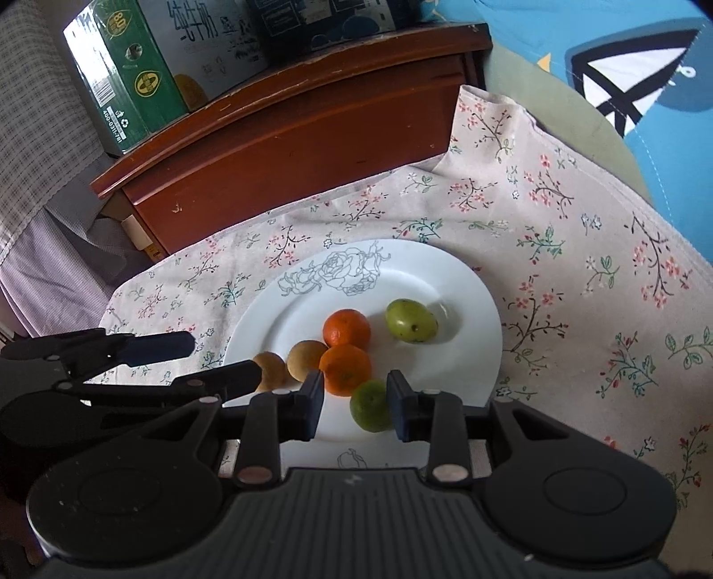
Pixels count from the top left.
Which way should the gripper drift, right or left, to steer clear of the floral cloth located at (x=579, y=232)? Left.
If I poke the floral cloth located at (x=579, y=232) on its right side, will it slide toward the centre of the photo? Yes.
